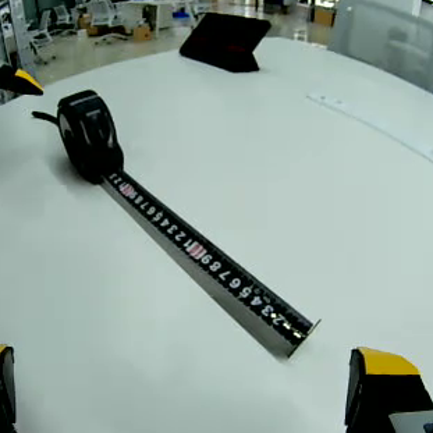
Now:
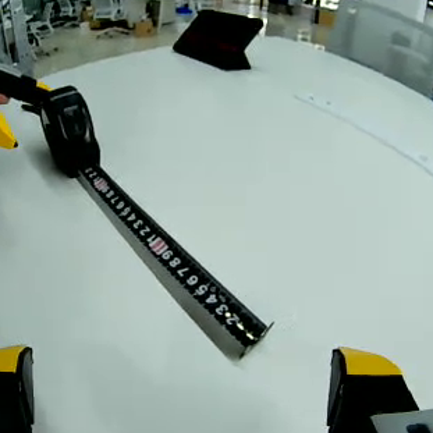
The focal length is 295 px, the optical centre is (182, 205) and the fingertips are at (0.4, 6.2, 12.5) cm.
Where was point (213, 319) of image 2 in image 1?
[260, 320]
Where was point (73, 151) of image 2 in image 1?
[95, 157]
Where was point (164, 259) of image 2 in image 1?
[204, 264]
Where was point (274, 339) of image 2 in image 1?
[317, 336]
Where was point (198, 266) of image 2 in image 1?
[240, 269]
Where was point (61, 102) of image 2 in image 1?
[83, 107]
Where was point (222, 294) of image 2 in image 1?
[266, 295]
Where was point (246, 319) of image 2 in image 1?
[292, 318]
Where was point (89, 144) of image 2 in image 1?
[112, 149]
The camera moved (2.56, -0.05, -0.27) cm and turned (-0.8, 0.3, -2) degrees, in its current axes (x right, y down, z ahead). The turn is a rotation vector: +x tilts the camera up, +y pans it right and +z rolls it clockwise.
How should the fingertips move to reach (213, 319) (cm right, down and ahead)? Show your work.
Match in image 1: (260, 320)
Lens distortion: too large to triangulate
Estimated depth: about 17.8 cm
Right of the camera: about 2.0 cm
Down from the camera: about 7.3 cm
Offset = (right, down, depth) - fingertips = (2.0, 7.3, 17.8) - (0.4, 6.2, 12.5) = (1.6, 1.1, 5.3) cm
Between the fingers? no
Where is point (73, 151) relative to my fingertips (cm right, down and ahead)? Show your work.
Match in image 1: (95, 157)
Lens distortion: too large to triangulate
Estimated depth: about 28.2 cm
Right of the camera: about -11.1 cm
Down from the camera: about -5.5 cm
Offset = (right, down, depth) - fingertips = (-11.1, -5.5, 28.2) - (0.4, 6.2, 12.5) = (-11.5, -11.7, 15.7) cm
Between the fingers? no
